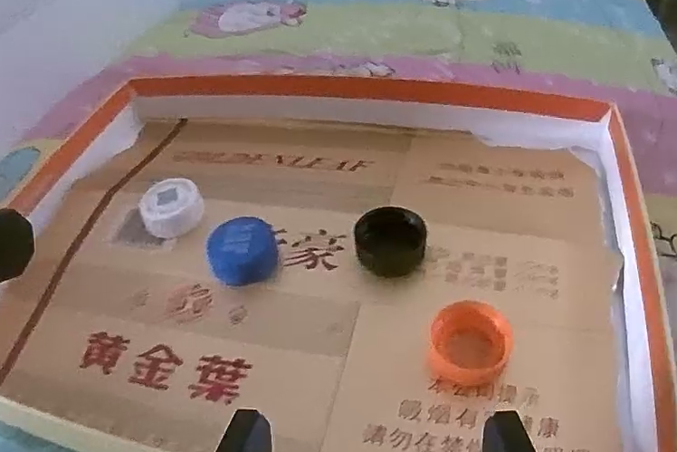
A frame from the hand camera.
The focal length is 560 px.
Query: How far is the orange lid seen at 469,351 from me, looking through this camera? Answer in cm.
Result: 20.3 cm.
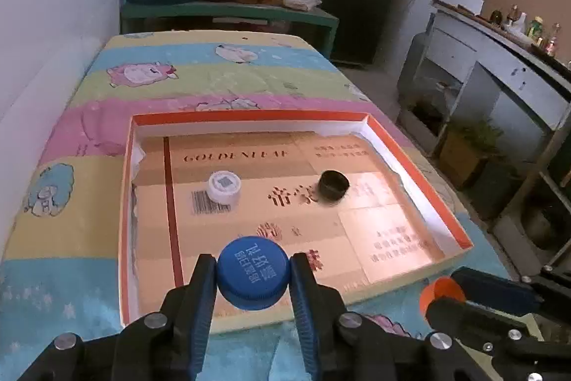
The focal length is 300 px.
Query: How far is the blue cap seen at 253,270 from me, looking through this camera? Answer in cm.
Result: 11.3 cm.
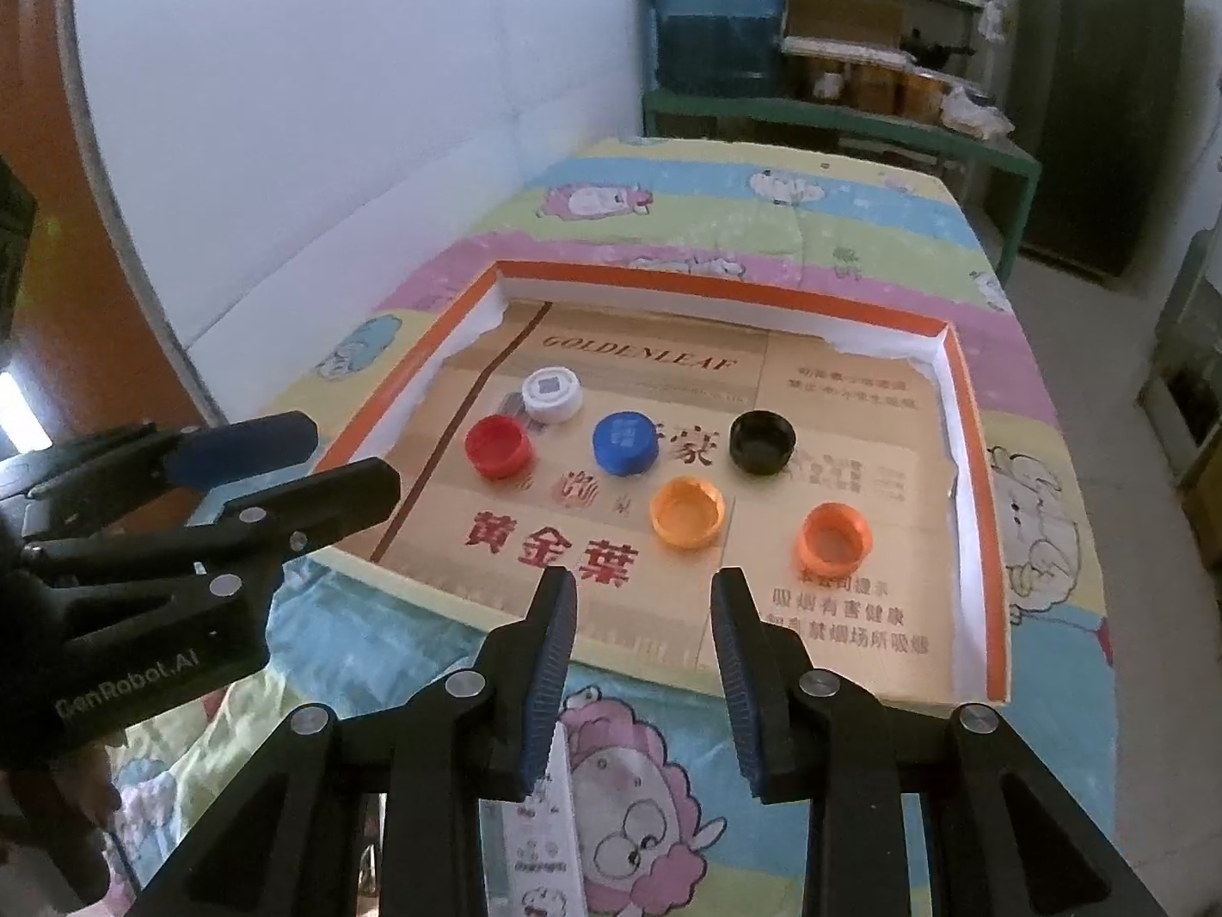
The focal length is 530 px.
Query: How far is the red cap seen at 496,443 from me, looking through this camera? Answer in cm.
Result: 24.4 cm.
